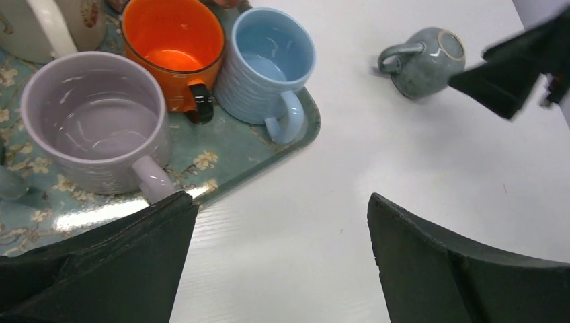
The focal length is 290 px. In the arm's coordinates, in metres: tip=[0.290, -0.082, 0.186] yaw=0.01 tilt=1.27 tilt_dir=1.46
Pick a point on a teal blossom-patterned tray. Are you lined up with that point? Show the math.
Teal blossom-patterned tray: pixel (224, 151)
Where the gripper would land, going straight down: (223, 235)
Error right in the image ≈ -0.008 m
Error up in the image ≈ 0.091 m
Image right, in the arm's axes = (cos(yaw), sin(yaw)) = (cos(0.01), sin(0.01)) = (1.000, 0.010)
Image up, in the arm's axes = (-sin(yaw), cos(yaw)) = (-0.010, 1.000)
Move = error right · image right + error up · image up = -0.008 · (1.000, 0.010) + 0.091 · (-0.010, 1.000) = (-0.009, 0.091) m
Target = tip + move = (0.290, -0.082) + (-0.009, 0.091) = (0.281, 0.009) m
Length of the move = √((-0.009)² + 0.091²) = 0.091 m
Lined up (within 0.02 m)? 0.091 ≥ 0.02, so no
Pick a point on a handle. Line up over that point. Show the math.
Handle: pixel (281, 136)
Where the gripper would land, going straight down: (223, 235)
Error right in the image ≈ 0.046 m
Error up in the image ≈ 0.101 m
Image right, in the arm's axes = (cos(yaw), sin(yaw)) = (cos(0.01), sin(0.01)) = (1.000, 0.010)
Image up, in the arm's axes = (-sin(yaw), cos(yaw)) = (-0.010, 1.000)
Move = error right · image right + error up · image up = 0.046 · (1.000, 0.010) + 0.101 · (-0.010, 1.000) = (0.045, 0.101) m
Target = tip + move = (0.290, -0.082) + (0.045, 0.101) = (0.335, 0.019) m
Length of the move = √(0.045² + 0.101²) = 0.111 m
Lined up before the move (within 0.02 m)? 0.111 ≥ 0.02, so no
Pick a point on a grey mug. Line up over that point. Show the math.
Grey mug: pixel (428, 60)
Where the gripper would land, going straight down: (223, 235)
Error right in the image ≈ 0.252 m
Error up in the image ≈ 0.244 m
Image right, in the arm's axes = (cos(yaw), sin(yaw)) = (cos(0.01), sin(0.01)) = (1.000, 0.010)
Image up, in the arm's axes = (-sin(yaw), cos(yaw)) = (-0.010, 1.000)
Move = error right · image right + error up · image up = 0.252 · (1.000, 0.010) + 0.244 · (-0.010, 1.000) = (0.250, 0.247) m
Target = tip + move = (0.290, -0.082) + (0.250, 0.247) = (0.540, 0.165) m
Length of the move = √(0.250² + 0.247²) = 0.351 m
Lined up before the move (within 0.02 m)? 0.351 ≥ 0.02, so no
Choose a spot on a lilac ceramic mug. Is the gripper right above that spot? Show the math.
Lilac ceramic mug: pixel (93, 109)
Where the gripper would land, going straight down: (223, 235)
Error right in the image ≈ -0.140 m
Error up in the image ≈ 0.112 m
Image right, in the arm's axes = (cos(yaw), sin(yaw)) = (cos(0.01), sin(0.01)) = (1.000, 0.010)
Image up, in the arm's axes = (-sin(yaw), cos(yaw)) = (-0.010, 1.000)
Move = error right · image right + error up · image up = -0.140 · (1.000, 0.010) + 0.112 · (-0.010, 1.000) = (-0.141, 0.111) m
Target = tip + move = (0.290, -0.082) + (-0.141, 0.111) = (0.149, 0.029) m
Length of the move = √((-0.141)² + 0.111²) = 0.179 m
Lined up (within 0.02 m)? 0.179 ≥ 0.02, so no
